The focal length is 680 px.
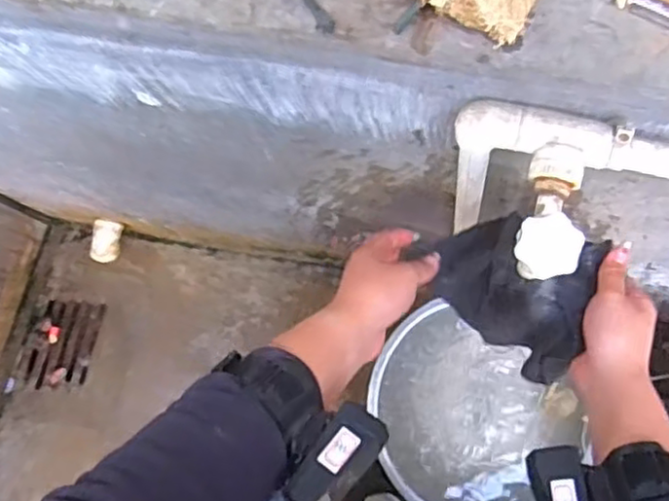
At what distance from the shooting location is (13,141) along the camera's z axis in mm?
955

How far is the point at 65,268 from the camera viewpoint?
1.565m

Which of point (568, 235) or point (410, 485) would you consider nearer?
point (568, 235)

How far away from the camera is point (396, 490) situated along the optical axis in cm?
131.3

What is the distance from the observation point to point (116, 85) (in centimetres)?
65.2

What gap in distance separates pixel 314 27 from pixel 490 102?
14.3 centimetres

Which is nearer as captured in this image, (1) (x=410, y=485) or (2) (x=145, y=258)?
(1) (x=410, y=485)

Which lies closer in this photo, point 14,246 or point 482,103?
point 482,103

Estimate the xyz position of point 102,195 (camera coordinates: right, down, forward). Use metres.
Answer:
(-0.391, -0.097, 1.208)

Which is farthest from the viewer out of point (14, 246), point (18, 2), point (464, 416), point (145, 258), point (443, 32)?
point (145, 258)

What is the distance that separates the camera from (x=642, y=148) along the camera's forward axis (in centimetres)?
47.6

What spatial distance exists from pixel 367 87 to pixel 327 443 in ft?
0.901

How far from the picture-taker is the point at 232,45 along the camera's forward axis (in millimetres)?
517

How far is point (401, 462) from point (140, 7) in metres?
1.006

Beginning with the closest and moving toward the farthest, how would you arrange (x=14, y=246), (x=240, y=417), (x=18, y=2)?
(x=240, y=417) < (x=18, y=2) < (x=14, y=246)

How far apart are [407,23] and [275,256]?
3.483ft

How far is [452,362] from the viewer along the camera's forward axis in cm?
128.9

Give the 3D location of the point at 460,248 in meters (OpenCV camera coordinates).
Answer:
(0.120, -0.002, 0.646)

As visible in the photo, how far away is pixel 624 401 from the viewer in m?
0.463

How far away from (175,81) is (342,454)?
37.1 cm

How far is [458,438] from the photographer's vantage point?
1.273 m

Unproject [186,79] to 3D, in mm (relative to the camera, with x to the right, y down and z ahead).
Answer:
(-131, -153, 616)

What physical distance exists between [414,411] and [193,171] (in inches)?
24.94
